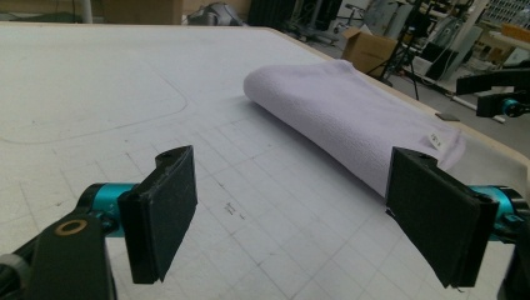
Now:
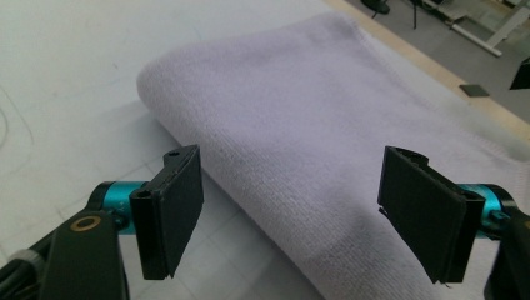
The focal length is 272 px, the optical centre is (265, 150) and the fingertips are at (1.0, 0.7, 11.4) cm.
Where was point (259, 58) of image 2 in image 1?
[300, 74]
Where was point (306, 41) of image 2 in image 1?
[323, 72]
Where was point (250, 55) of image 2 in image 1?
[296, 72]
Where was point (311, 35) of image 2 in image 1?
[326, 69]
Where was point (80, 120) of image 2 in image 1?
[213, 100]
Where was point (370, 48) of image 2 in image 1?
[361, 77]
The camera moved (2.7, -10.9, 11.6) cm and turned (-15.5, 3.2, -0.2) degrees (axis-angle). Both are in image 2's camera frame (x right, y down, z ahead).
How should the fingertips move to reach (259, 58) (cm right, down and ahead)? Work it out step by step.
Match in image 1: (300, 74)
Lens distortion: small
With the camera's turn undone = (300, 74) rotated by (15.5, -3.2, 0.2) degrees = (288, -13)
Parallax in y = -13 − 58 = -71 px
Pixels from centre = -13 − 150 = -163 px
Depth = (focal length × move down − pixels from centre × move ahead) / parallax = (272 × (-10.9) − (-163) × 11.6) / (-71) = (-2964.8 − (-1890.8)) / (-71) = -1074 / (-71) = 15.1 cm
Right of the camera = (x − centre x) × depth / focal length = (259 − 265) × 15.1 / 272 = -0.3 cm
Down from the camera = (y − centre y) × depth / focal length = (58 − 150) × 15.1 / 272 = -5.1 cm
Offset = (right, down, depth) − fingertips = (-0.3, -5.1, 15.1) − (1.0, 0.7, 11.4) = (-1.3, -5.8, 3.7) cm
Between the fingers? no
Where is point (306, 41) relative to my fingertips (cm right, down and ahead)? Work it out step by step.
Match in image 1: (323, 72)
Lens distortion: small
With the camera's turn undone = (323, 72) rotated by (15.5, -3.2, 0.2) degrees = (314, -15)
Parallax in y = -15 − 41 = -56 px
Pixels from centre = -15 − 150 = -165 px
Depth = (focal length × move down − pixels from centre × move ahead) / parallax = (272 × (-10.9) − (-165) × 11.6) / (-56) = (-2964.8 − (-1914)) / (-56) = -1050.8 / (-56) = 18.8 cm
Right of the camera = (x − centre x) × depth / focal length = (306 − 265) × 18.8 / 272 = 2.8 cm
Down from the camera = (y − centre y) × depth / focal length = (41 − 150) × 18.8 / 272 = -7.5 cm
Offset = (right, down, depth) − fingertips = (2.8, -7.5, 18.8) − (1.0, 0.7, 11.4) = (1.8, -8.2, 7.4) cm
Between the fingers? no
